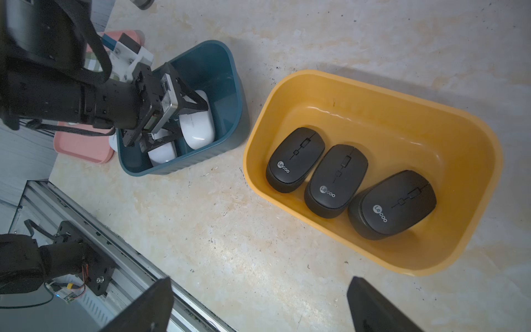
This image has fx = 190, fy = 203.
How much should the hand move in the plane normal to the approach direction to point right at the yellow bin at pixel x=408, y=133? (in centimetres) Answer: It's 18.5 cm to the right and 2.5 cm up.
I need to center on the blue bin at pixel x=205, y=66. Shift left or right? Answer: The blue bin at pixel x=205, y=66? left.
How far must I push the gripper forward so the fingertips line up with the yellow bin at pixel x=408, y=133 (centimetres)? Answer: Close to 17.2 cm.
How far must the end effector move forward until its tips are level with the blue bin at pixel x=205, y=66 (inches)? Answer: Estimated 12.0 in.
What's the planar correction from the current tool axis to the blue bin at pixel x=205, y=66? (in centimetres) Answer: To center the blue bin at pixel x=205, y=66 on the tool axis, the gripper moves 10.1 cm to the left and 9.9 cm up.
